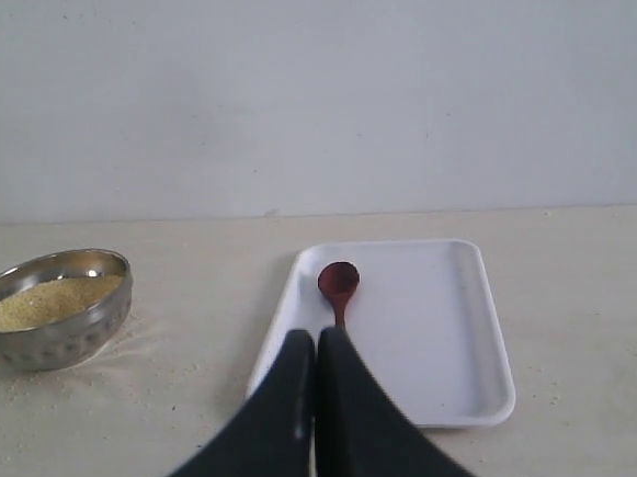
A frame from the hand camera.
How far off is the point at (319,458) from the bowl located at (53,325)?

~15.3 in

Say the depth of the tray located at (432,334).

~18.5 in

